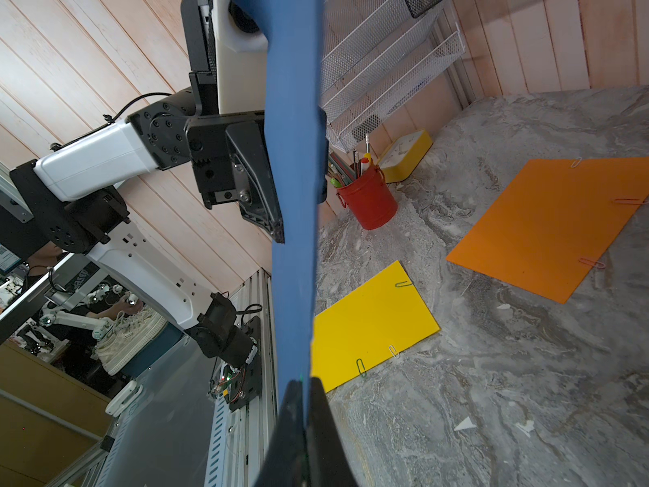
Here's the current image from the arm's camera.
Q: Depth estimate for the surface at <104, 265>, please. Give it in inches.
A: Somewhere near 15.0 in.
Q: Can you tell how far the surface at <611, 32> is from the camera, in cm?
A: Maybe 43.5 cm.
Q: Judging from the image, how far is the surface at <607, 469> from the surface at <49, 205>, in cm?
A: ~59.6 cm
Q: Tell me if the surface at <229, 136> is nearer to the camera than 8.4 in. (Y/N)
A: Y
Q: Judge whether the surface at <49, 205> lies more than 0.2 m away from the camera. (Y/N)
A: Y
